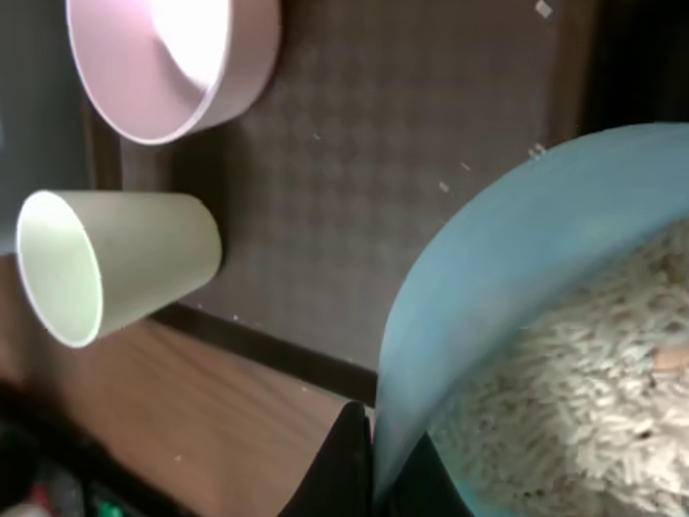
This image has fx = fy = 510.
the point at x=383, y=18 depth: 8.7 inches
farther from lens, the point at x=43, y=266 or the point at x=466, y=71: The point at x=43, y=266
distance camera to the point at x=277, y=418: 12.5 inches
